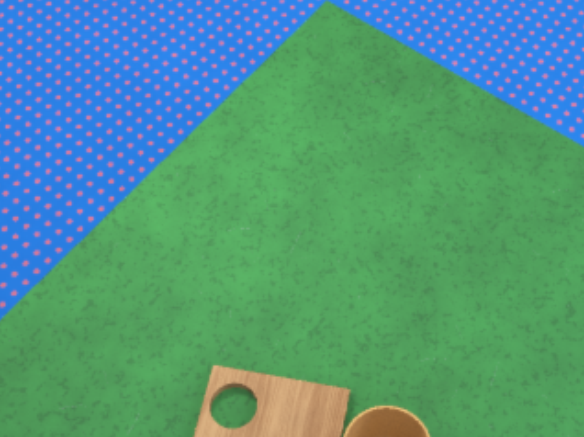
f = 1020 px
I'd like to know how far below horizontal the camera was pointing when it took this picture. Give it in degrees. 59
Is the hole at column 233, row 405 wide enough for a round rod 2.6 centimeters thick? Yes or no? Yes.
